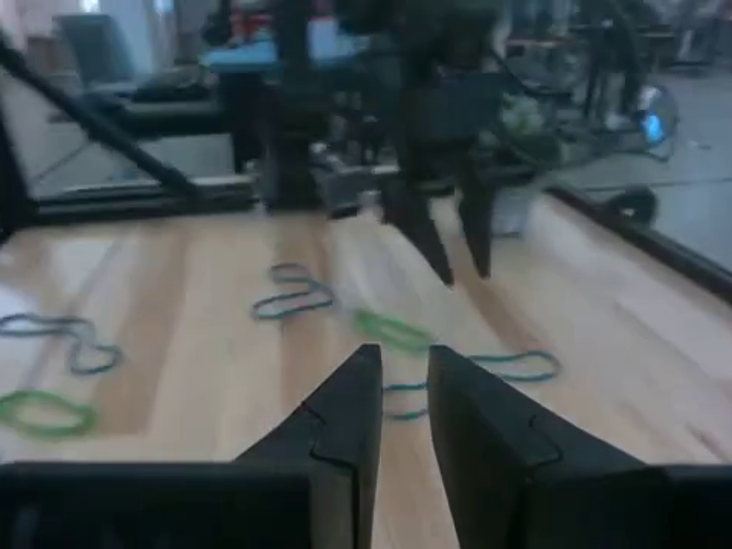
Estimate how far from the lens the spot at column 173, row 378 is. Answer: 36.1 centimetres
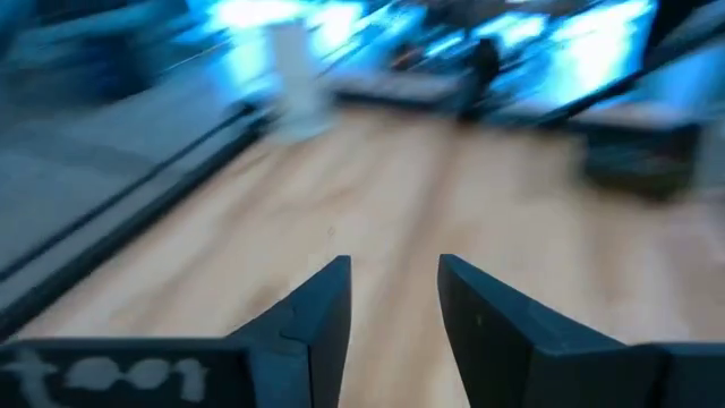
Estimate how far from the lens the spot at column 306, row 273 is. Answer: 42.8 centimetres
